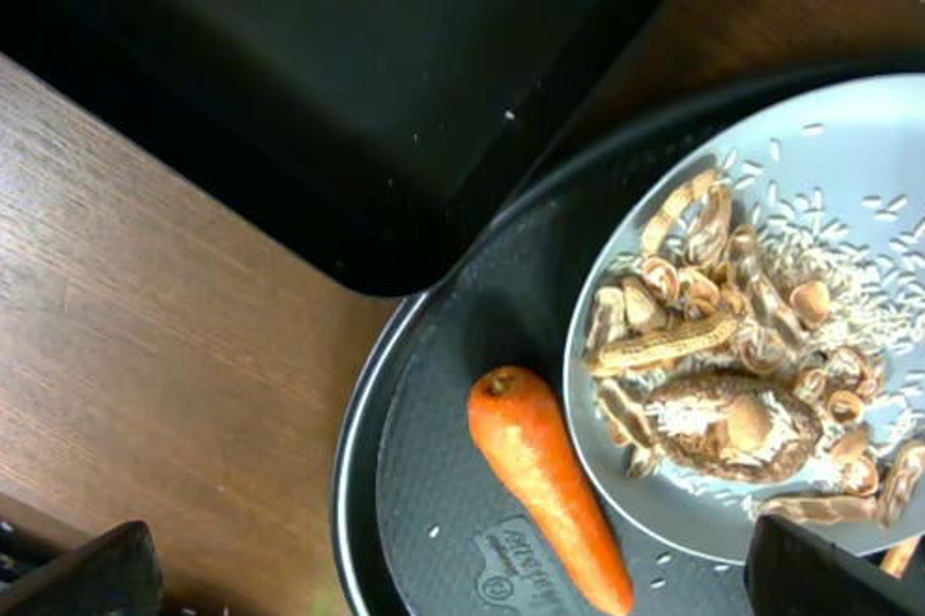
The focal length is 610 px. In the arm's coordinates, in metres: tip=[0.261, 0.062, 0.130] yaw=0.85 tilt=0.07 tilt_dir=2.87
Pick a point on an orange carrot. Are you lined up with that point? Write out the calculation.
Orange carrot: pixel (516, 420)
Where the gripper would land: (467, 295)
Error right in the picture ≈ 0.018 m
Error up in the picture ≈ -0.039 m
Picture right, in the arm's axes = (cos(yaw), sin(yaw)) = (cos(0.85), sin(0.85)) = (0.660, 0.751)
Picture up, in the arm's axes = (-sin(yaw), cos(yaw)) = (-0.751, 0.660)
Move = error right · picture right + error up · picture up = 0.018 · (0.660, 0.751) + (-0.039) · (-0.751, 0.660) = (0.041, -0.012) m
New position = tip + move = (0.261, 0.062) + (0.041, -0.012) = (0.302, 0.050) m
Length of the move = √(0.041² + (-0.012)²) = 0.043 m
Lined up (within 0.02 m)? 0.043 ≥ 0.02, so no
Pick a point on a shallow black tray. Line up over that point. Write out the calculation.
Shallow black tray: pixel (432, 529)
Where the gripper would land: (467, 295)
Error right in the picture ≈ -0.014 m
Error up in the picture ≈ -0.113 m
Picture right, in the arm's axes = (cos(yaw), sin(yaw)) = (cos(0.85), sin(0.85)) = (0.660, 0.751)
Picture up, in the arm's axes = (-sin(yaw), cos(yaw)) = (-0.751, 0.660)
Move = error right · picture right + error up · picture up = -0.014 · (0.660, 0.751) + (-0.113) · (-0.751, 0.660) = (0.076, -0.085) m
New position = tip + move = (0.261, 0.062) + (0.076, -0.085) = (0.337, -0.023) m
Length of the move = √(0.076² + (-0.085)²) = 0.114 m
Lined up before moving (within 0.02 m)? 0.114 ≥ 0.02, so no
